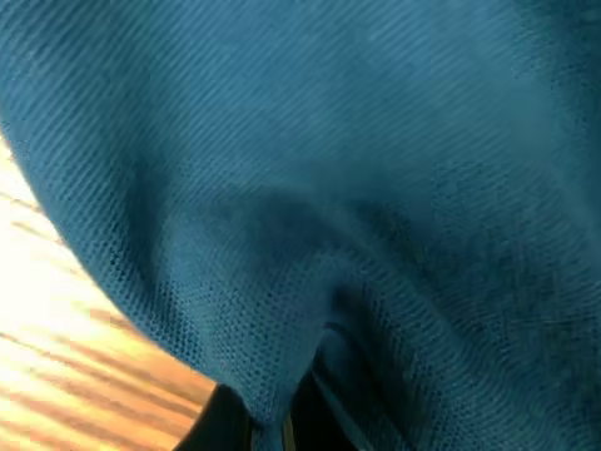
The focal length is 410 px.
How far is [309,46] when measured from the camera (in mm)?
81

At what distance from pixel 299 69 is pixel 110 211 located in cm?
4.8

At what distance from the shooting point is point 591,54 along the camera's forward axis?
8.7 centimetres

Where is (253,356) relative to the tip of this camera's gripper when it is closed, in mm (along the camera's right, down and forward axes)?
(-1, -8, -15)

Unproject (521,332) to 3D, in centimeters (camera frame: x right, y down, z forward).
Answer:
(5.3, 2.6, 10.0)

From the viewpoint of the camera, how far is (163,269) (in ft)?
0.285

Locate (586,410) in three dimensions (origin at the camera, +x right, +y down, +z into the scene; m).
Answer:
(0.071, 0.046, 0.106)

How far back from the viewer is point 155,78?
7.9 cm

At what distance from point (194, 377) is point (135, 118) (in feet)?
0.205

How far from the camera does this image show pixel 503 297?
0.098m

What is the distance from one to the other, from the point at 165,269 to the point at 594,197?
97 millimetres

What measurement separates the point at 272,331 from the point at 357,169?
3.9 cm

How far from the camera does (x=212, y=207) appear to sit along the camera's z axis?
0.087 m

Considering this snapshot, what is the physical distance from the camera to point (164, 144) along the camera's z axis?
3.27 inches

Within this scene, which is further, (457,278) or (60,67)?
(457,278)

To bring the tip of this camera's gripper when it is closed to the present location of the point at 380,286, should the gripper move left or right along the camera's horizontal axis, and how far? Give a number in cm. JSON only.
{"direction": "right", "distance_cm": 2.5}

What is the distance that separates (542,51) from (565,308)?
58 millimetres

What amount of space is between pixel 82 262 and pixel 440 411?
0.089 meters

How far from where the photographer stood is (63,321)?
91 millimetres

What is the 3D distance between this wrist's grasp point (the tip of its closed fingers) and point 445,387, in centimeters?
4.2

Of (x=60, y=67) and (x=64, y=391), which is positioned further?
(x=64, y=391)

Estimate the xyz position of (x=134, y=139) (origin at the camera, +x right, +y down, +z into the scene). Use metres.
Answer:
(-0.034, -0.018, 0.081)

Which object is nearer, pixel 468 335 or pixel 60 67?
pixel 60 67

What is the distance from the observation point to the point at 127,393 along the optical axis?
0.098 metres
